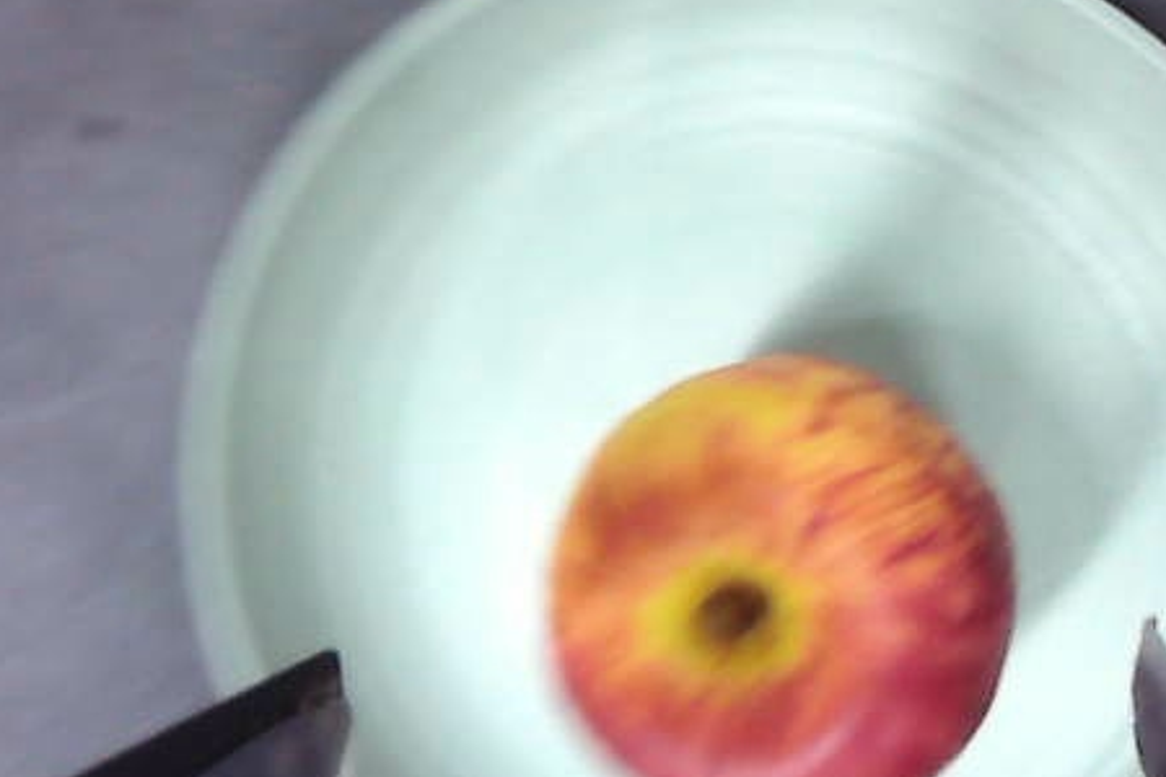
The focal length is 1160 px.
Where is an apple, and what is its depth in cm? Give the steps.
Location: (786, 552)
Edges: (579, 490), (992, 696)
Size in pixels = sqrt((992 - 579)^2 + (696 - 490)^2) = 462 px
Physical size: about 6.3 cm
Distance from the camera = focal length * physical size / size in pixels = 1160 * 6.3 / 462 = 15.8 cm
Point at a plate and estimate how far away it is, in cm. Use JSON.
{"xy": [682, 141], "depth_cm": 21.0}
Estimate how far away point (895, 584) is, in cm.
14.9
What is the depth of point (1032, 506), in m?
0.215
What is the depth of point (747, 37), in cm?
20.0
